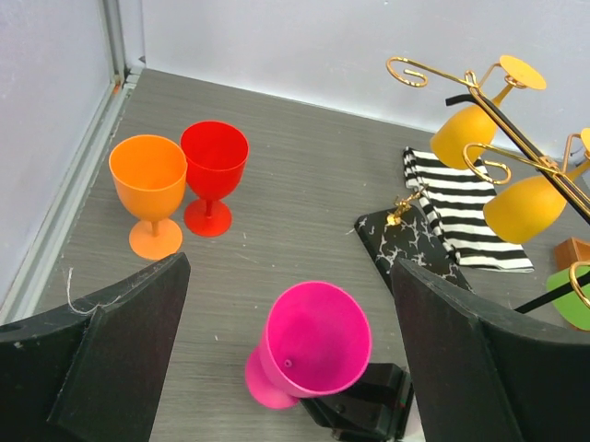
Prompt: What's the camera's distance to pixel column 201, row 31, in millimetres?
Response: About 700 millimetres from the camera.

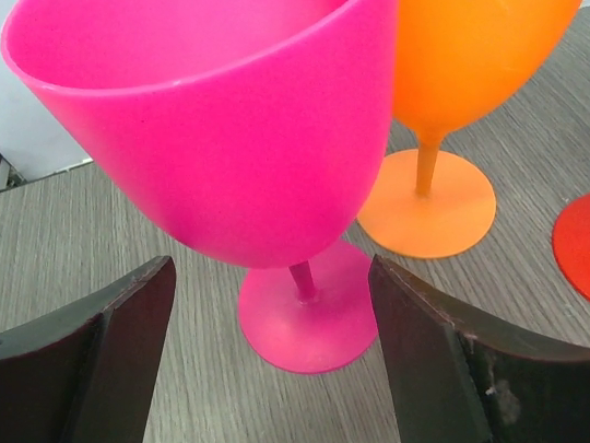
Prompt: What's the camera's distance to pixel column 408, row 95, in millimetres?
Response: About 145 millimetres from the camera.

